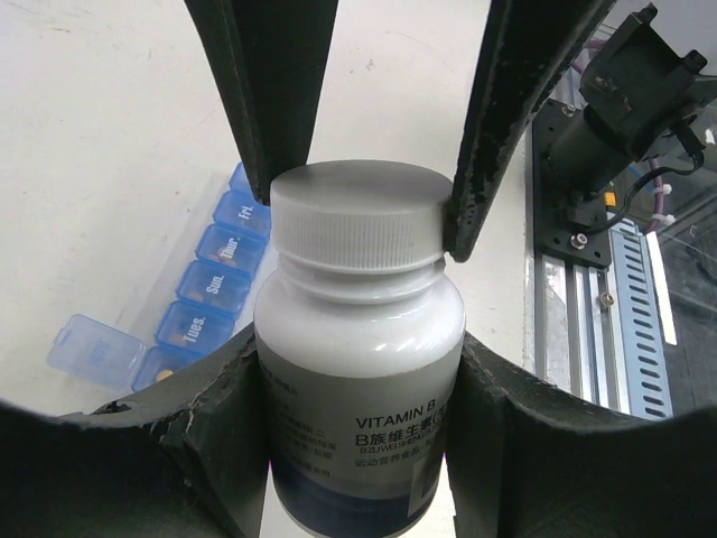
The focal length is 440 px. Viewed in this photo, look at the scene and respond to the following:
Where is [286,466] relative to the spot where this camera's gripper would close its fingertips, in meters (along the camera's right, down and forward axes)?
(-0.018, 0.030, -0.042)

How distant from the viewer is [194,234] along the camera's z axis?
11.77 inches

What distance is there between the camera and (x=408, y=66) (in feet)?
1.444

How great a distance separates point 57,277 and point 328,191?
0.251m

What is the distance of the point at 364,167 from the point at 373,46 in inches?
15.67

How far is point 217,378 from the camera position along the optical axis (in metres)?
0.090

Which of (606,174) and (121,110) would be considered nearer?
(121,110)

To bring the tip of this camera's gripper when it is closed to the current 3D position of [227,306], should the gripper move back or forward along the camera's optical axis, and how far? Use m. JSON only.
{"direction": "forward", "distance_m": 0.111}

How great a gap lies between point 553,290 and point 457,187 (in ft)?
1.035

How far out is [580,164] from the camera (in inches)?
14.79

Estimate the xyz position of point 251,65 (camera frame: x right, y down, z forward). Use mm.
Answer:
(-18, -36, 75)

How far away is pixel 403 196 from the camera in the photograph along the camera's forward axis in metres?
0.085

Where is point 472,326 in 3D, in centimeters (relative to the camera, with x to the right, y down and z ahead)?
(8.3, 3.9, 32.0)

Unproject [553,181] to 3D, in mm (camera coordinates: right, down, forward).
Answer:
(179, -85, 401)

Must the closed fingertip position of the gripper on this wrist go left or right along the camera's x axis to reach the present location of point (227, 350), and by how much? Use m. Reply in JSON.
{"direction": "left", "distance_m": 0.032}

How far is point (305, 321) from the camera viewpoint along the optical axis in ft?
0.291

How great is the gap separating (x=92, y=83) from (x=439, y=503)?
38.8 centimetres

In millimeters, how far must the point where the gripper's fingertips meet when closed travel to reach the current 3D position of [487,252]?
234

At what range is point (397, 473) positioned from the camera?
10.1 cm

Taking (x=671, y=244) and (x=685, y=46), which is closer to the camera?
(x=685, y=46)

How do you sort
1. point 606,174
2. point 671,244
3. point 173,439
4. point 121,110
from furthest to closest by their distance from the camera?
point 671,244 > point 606,174 > point 121,110 > point 173,439

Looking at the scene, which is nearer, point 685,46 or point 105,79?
point 685,46

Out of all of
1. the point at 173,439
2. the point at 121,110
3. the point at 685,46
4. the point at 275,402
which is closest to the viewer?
the point at 173,439

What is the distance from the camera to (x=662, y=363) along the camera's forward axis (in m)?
0.351

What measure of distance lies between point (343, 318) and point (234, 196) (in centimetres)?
23.0

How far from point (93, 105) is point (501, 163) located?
0.355m

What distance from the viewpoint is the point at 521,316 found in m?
0.336
